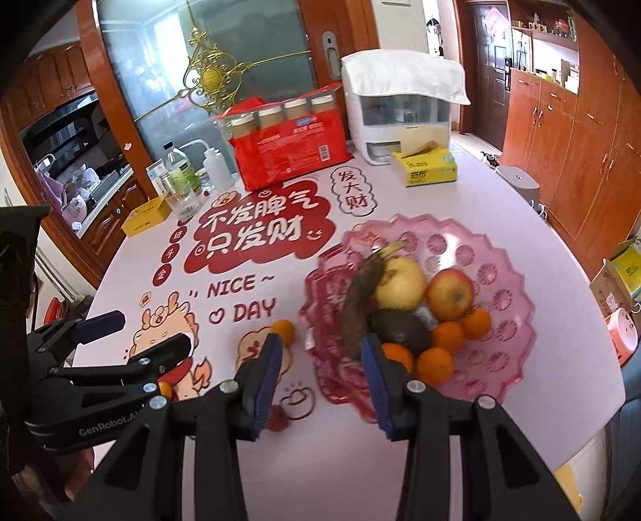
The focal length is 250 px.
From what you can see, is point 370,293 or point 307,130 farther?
point 307,130

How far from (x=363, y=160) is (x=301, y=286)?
1.396ft

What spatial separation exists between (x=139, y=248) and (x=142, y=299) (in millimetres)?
230

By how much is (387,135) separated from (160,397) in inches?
23.53

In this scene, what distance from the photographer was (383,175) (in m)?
0.538

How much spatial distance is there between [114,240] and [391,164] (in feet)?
5.540

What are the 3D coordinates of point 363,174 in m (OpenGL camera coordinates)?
(0.104, 0.247, -0.554)

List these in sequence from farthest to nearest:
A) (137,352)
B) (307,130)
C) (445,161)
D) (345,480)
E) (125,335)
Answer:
(307,130) → (445,161) → (125,335) → (137,352) → (345,480)

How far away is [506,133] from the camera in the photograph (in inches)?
54.61

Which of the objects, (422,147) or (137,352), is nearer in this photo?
(137,352)

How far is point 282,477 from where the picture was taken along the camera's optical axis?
20.6cm

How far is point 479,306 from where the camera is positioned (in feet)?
0.883

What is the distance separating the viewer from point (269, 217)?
50.7 centimetres

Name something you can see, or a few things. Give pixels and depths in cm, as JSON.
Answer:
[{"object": "pink fruit tray", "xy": [509, 353], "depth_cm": 19.8}]

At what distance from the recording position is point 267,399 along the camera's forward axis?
0.274 ft

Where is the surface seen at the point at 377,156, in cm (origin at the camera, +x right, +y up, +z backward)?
(14.1, 29.9, -55.1)

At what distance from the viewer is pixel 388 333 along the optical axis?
0.811ft

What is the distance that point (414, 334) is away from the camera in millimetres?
238
